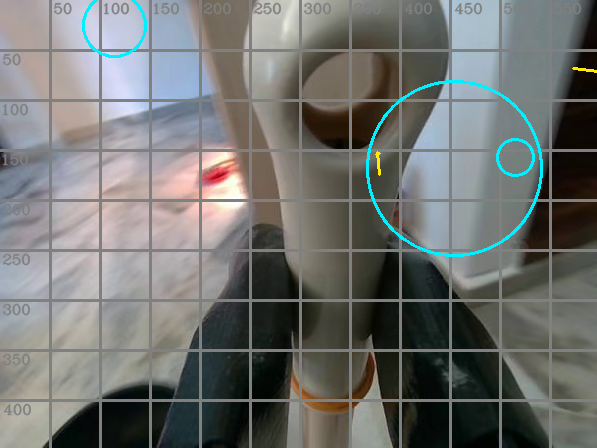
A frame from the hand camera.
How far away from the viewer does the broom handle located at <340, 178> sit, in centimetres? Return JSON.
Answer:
{"result_cm": 6.0}
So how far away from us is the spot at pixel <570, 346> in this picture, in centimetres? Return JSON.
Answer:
{"result_cm": 82.8}
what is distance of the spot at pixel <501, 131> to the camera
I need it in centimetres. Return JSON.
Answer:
{"result_cm": 78.2}
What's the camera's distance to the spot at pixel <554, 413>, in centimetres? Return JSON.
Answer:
{"result_cm": 75.0}
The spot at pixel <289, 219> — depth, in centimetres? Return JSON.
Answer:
{"result_cm": 7.0}
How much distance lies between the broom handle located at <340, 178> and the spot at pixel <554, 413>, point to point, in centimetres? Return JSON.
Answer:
{"result_cm": 92.9}
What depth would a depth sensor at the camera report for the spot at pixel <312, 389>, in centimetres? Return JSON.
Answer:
{"result_cm": 10.1}
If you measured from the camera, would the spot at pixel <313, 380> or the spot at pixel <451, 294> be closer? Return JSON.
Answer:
{"result": "spot at pixel <451, 294>"}
